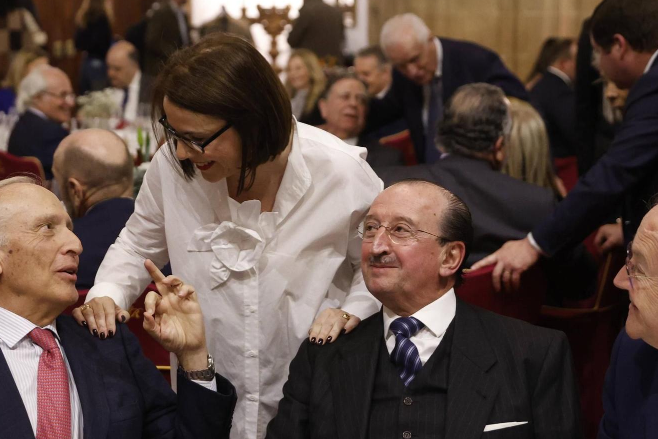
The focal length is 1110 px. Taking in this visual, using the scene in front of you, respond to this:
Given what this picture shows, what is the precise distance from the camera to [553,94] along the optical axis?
268 inches

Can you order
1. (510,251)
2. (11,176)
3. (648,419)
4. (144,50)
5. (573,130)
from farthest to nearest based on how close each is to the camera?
1. (144,50)
2. (573,130)
3. (510,251)
4. (11,176)
5. (648,419)

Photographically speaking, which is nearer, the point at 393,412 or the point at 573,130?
the point at 393,412

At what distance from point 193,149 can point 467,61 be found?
352 centimetres

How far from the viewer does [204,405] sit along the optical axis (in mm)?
2289

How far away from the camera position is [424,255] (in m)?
2.48

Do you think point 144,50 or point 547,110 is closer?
point 547,110

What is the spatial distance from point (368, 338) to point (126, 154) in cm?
175

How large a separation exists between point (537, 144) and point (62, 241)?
7.49 feet

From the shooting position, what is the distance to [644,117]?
12.1 feet

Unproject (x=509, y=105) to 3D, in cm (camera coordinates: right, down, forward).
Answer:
(65, -41, 402)

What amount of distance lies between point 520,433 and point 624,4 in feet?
6.47

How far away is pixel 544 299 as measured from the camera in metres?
4.01

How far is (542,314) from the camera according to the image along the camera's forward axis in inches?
171

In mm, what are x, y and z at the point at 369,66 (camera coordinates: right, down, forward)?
(270, -1026, 7552)

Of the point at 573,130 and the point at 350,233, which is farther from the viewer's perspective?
the point at 573,130

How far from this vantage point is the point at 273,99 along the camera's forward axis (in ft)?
7.67

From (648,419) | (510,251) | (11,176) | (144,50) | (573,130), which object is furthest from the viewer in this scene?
(144,50)

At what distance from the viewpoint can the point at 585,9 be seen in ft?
30.5

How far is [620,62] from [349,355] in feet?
6.33

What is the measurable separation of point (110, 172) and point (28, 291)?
5.30 feet

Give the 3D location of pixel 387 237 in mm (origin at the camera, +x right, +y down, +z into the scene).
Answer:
(130, 40, 2488)

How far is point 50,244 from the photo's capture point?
232cm
